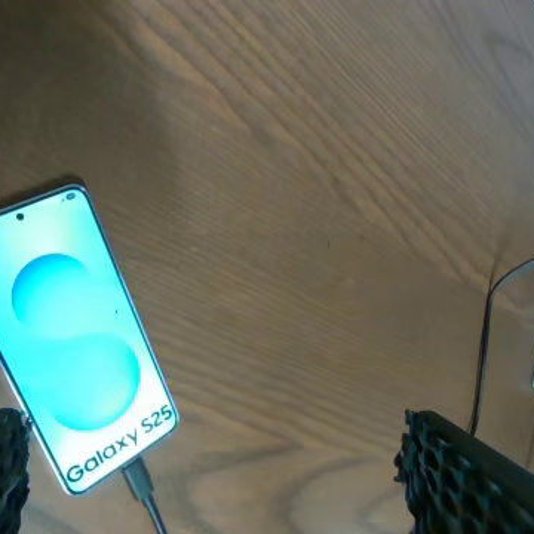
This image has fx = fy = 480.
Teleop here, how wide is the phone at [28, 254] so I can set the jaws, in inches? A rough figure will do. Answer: Measured across, the phone at [28, 254] comes to 3 in.
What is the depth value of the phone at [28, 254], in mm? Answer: The phone at [28, 254] sits 224 mm from the camera.
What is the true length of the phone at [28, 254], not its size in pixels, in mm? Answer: A ruler laid along the phone at [28, 254] would read about 145 mm.
